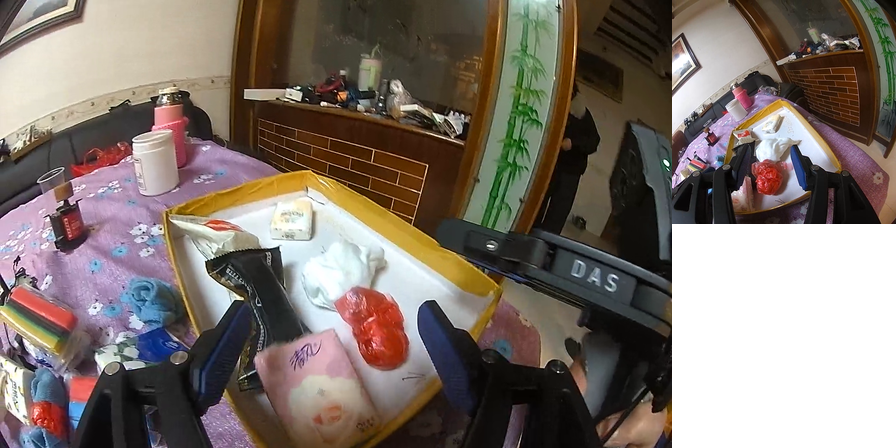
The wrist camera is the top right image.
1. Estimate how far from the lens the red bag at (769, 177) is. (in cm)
16.2 cm, roughly.
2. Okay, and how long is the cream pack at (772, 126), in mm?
around 75 mm
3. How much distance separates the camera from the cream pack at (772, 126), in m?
Looks like 0.311 m.
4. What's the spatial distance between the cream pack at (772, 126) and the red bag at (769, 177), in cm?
Around 17.0 cm.
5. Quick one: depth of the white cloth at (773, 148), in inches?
Maybe 8.3 in.
